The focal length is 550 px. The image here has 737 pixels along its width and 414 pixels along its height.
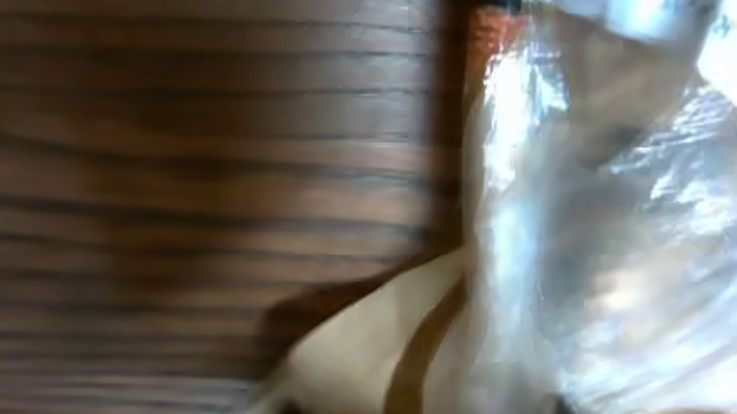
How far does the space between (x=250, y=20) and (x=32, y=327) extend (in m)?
0.064

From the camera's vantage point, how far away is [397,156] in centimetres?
9.9

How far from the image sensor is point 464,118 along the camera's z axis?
0.099m

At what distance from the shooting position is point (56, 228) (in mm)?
94

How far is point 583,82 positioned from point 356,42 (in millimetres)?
40

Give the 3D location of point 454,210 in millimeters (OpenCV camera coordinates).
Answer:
(16, 1, 103)

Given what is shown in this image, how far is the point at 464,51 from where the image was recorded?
0.096 metres

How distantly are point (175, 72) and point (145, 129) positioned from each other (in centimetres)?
1.0

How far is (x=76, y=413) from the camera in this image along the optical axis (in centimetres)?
10.2

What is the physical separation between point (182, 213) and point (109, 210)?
0.037 feet

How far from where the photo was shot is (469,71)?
97 mm

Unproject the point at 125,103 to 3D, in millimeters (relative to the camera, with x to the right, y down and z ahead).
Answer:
(-38, -16, 90)

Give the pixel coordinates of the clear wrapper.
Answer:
(660,252)

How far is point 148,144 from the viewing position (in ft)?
0.303

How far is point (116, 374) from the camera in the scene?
0.331 ft
